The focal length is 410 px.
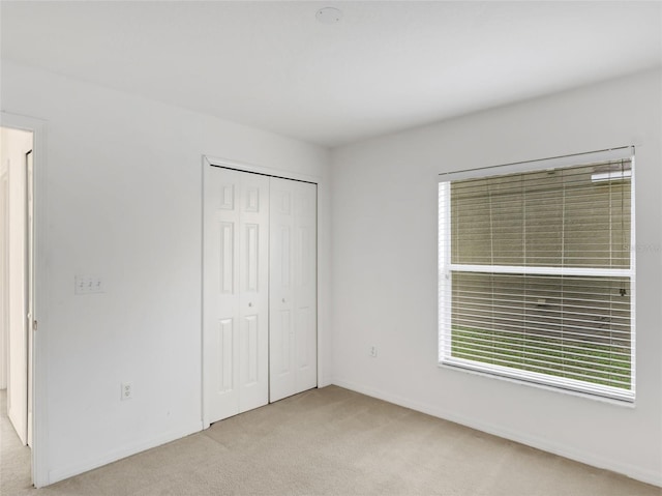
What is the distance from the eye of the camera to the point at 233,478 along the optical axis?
2479 millimetres

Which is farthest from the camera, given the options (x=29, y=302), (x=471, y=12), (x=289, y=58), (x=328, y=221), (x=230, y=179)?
(x=328, y=221)

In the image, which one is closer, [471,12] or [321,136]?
[471,12]

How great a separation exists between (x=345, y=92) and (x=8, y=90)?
1989 millimetres

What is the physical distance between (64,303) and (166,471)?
1215 mm

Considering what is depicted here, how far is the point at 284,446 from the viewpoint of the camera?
9.46 feet

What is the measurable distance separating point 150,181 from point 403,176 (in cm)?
208

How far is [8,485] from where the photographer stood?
2.38 m

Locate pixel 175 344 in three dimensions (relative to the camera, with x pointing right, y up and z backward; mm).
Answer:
(-1157, -715, -3035)

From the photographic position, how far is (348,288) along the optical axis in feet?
13.6

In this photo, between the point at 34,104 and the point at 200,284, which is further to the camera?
the point at 200,284

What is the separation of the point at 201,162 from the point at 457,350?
8.41 ft

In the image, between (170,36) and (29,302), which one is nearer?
(170,36)

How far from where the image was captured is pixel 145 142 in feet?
9.47

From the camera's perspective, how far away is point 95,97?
8.70 feet

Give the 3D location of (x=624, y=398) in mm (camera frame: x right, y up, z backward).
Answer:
(1831, -937, -2551)

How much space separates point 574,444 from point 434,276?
4.88ft

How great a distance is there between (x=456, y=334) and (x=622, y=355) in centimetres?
113

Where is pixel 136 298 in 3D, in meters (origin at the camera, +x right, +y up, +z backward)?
(-1.35, -0.35, -2.83)

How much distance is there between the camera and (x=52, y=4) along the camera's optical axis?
1777mm

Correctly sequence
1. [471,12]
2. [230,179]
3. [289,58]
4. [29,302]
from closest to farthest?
[471,12]
[289,58]
[29,302]
[230,179]

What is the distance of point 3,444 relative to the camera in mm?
2863

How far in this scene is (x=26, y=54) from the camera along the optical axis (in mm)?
2232
